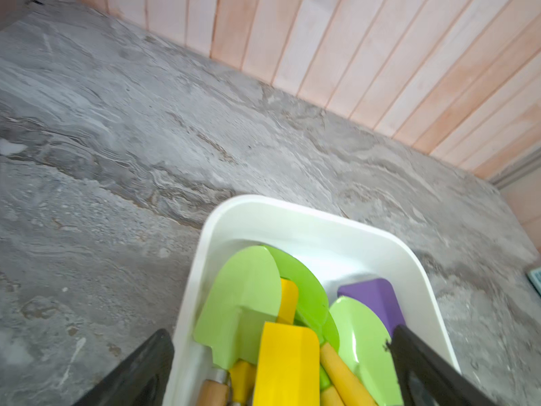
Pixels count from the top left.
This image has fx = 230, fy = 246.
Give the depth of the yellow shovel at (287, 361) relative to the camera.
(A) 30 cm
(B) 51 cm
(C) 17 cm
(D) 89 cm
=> C
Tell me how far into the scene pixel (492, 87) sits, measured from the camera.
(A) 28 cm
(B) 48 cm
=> B
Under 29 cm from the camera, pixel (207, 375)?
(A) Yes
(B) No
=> A
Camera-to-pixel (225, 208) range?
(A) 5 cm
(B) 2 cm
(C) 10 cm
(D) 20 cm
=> D
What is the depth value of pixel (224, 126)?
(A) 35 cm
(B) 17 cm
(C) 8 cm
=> A
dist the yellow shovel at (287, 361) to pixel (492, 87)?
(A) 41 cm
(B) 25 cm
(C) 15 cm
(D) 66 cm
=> D
